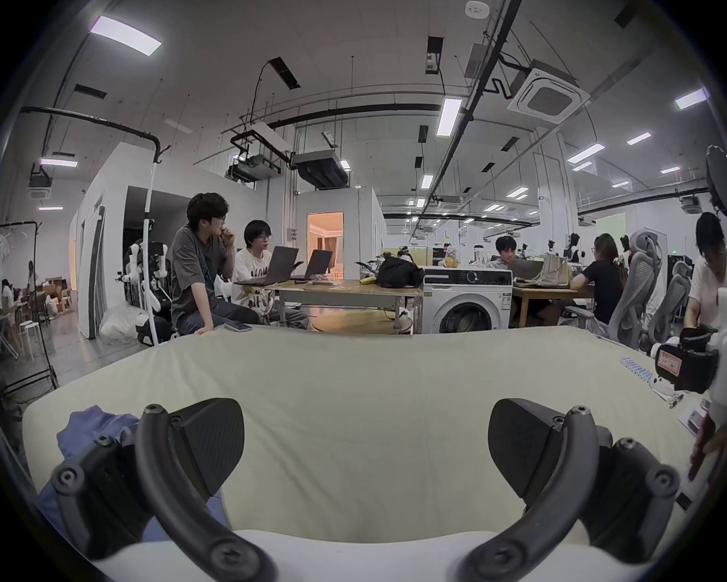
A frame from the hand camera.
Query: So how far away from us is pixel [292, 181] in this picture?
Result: 574.7cm
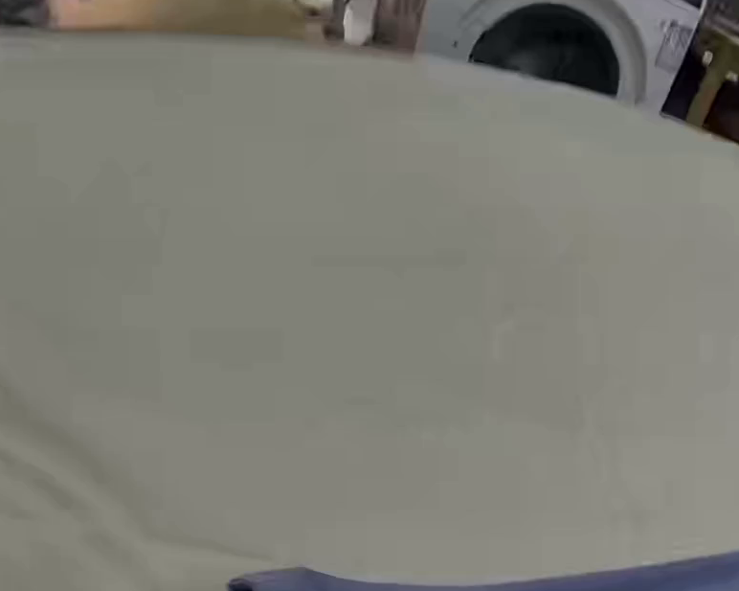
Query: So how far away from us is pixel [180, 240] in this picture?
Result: 29.7cm
